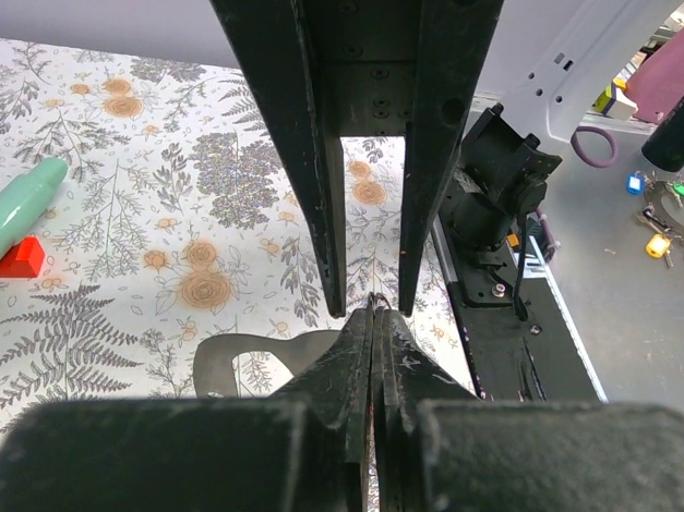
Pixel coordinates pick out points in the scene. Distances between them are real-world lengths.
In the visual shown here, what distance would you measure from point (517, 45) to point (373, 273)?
47.0 centimetres

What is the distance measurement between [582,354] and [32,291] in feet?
1.65

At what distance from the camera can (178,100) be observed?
59.7 centimetres

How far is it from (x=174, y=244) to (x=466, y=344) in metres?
0.29

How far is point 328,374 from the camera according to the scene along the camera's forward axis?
0.296ft

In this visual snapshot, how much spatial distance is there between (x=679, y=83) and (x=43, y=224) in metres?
0.93

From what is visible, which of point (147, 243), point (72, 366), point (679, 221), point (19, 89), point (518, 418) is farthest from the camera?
point (679, 221)

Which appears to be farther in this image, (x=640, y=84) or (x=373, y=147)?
(x=640, y=84)

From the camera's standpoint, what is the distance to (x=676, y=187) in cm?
66.7

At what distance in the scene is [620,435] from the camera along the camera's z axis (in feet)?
0.10

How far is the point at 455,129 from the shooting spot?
13.7 centimetres

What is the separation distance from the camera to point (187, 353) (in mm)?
392

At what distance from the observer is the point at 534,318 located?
468 millimetres

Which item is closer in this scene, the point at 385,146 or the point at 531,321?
the point at 531,321

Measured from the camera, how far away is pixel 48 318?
39.3 cm

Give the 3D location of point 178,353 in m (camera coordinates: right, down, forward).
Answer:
(-0.131, 0.079, 0.391)

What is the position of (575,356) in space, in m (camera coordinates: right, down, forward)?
(0.233, 0.101, 0.445)

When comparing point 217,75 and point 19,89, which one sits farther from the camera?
point 217,75

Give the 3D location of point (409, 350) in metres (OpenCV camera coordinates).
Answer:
(0.015, 0.021, 0.102)

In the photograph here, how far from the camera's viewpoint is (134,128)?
553 mm

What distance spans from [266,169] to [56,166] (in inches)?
7.85

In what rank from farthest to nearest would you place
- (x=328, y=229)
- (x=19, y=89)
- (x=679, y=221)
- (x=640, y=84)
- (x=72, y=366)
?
(x=640, y=84) → (x=679, y=221) → (x=19, y=89) → (x=72, y=366) → (x=328, y=229)

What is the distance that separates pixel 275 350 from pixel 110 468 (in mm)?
382
